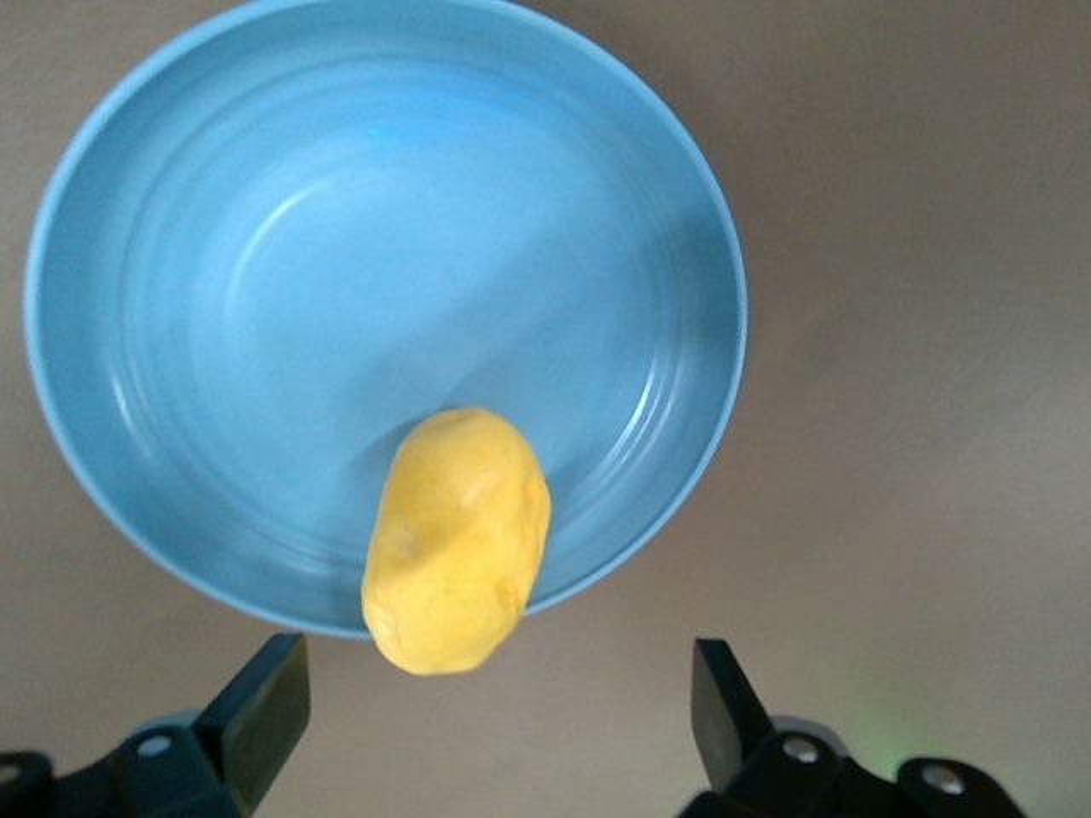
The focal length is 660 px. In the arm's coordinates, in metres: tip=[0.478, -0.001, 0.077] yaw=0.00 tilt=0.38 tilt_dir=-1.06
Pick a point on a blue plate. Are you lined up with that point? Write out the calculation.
Blue plate: pixel (346, 220)
Going straight down, the gripper lands at: (492, 583)
Gap right in the picture ≈ -0.031 m
Gap up in the picture ≈ 0.093 m
Picture right, in the arm's axes = (cos(yaw), sin(yaw)) = (cos(0.00), sin(0.00)) = (1.000, 0.000)
Picture up, in the arm's axes = (-sin(yaw), cos(yaw)) = (0.000, 1.000)
Move = gap right · picture right + gap up · picture up = -0.031 · (1.000, 0.000) + 0.093 · (0.000, 1.000) = (-0.031, 0.093) m
Goal = tip + move = (0.478, -0.001) + (-0.031, 0.093) = (0.447, 0.092) m
Length of the move = √((-0.031)² + 0.093²) = 0.098 m
Lined up (within 0.02 m)? 0.098 ≥ 0.02, so no
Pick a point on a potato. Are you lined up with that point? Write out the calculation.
Potato: pixel (464, 506)
Going straight down, the gripper lands at: (492, 583)
Gap right in the picture ≈ -0.006 m
Gap up in the picture ≈ 0.022 m
Picture right, in the arm's axes = (cos(yaw), sin(yaw)) = (cos(0.00), sin(0.00)) = (1.000, 0.000)
Picture up, in the arm's axes = (-sin(yaw), cos(yaw)) = (0.000, 1.000)
Move = gap right · picture right + gap up · picture up = -0.006 · (1.000, 0.000) + 0.022 · (0.000, 1.000) = (-0.006, 0.022) m
Goal = tip + move = (0.478, -0.001) + (-0.006, 0.022) = (0.472, 0.021) m
Length of the move = √((-0.006)² + 0.022²) = 0.023 m
Lined up (within 0.02 m)? 0.023 ≥ 0.02, so no
